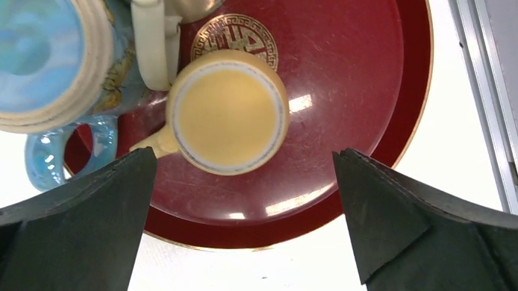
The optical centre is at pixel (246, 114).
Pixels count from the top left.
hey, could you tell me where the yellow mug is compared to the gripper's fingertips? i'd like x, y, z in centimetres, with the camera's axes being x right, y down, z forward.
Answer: (-0.9, -1.6, 1.1)
